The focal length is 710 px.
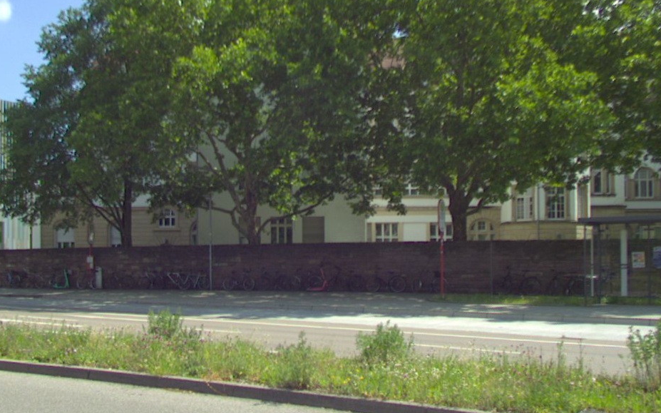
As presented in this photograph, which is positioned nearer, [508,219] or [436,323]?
[436,323]

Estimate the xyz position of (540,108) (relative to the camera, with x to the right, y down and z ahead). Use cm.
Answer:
(676, -306, 2470)

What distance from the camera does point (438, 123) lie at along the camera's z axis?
27.1m

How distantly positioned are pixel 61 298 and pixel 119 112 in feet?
29.1

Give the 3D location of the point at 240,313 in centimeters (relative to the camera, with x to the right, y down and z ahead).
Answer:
(-305, 352, 2372)

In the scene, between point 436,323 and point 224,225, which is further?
point 224,225

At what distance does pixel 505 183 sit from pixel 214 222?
2290 centimetres

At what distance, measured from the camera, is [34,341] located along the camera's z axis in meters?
9.88

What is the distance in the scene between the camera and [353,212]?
3941cm

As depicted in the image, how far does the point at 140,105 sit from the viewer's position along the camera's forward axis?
30859 mm

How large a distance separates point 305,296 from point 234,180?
28.5 feet

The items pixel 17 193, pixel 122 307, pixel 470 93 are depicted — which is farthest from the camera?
pixel 17 193

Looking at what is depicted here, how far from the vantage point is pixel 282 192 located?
4014 centimetres

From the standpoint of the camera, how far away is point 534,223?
57716mm

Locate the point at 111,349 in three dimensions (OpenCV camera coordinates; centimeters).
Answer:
(-287, 182, 899)

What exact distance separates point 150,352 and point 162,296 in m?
24.6

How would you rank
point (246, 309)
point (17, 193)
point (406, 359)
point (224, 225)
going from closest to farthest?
point (406, 359) → point (246, 309) → point (17, 193) → point (224, 225)

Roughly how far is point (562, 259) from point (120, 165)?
2132cm

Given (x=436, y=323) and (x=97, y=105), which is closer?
(x=436, y=323)

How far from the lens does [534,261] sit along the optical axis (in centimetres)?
3049

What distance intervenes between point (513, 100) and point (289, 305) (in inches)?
389

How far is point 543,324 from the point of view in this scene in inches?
740

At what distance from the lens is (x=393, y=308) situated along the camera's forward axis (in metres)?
22.8
